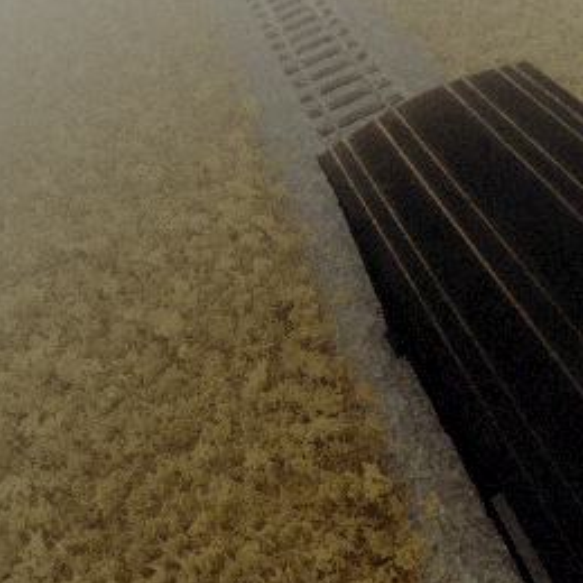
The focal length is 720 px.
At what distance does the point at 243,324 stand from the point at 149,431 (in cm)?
279

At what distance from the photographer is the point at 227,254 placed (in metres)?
17.6

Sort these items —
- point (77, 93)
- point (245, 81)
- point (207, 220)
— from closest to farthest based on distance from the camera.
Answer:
point (207, 220), point (245, 81), point (77, 93)

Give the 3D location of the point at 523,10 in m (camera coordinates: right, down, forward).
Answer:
(7.17, -8.62, 20.68)

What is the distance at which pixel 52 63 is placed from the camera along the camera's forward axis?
29.7 m

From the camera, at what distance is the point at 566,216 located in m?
7.79

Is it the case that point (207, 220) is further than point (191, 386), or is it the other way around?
point (207, 220)

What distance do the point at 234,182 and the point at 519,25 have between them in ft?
31.3

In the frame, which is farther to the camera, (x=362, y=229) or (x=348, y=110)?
(x=348, y=110)

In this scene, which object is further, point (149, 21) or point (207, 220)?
point (149, 21)

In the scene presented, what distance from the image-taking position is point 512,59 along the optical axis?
19086 mm

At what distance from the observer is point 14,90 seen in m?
28.6

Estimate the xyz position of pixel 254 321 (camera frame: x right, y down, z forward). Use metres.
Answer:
(-0.79, 0.52, 15.96)

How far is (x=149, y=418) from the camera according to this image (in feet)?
49.6

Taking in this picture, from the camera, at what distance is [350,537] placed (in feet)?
39.8

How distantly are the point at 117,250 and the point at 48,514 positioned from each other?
22.8ft

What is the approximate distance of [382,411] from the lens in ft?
43.9

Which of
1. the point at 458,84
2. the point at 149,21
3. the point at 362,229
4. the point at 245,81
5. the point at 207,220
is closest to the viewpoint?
the point at 362,229

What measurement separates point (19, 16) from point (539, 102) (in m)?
34.2

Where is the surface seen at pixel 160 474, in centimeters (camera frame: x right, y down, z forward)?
(-243, 320, 1449)

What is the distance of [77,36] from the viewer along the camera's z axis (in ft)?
102

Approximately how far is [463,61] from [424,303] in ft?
45.7

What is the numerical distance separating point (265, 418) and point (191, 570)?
9.17 feet
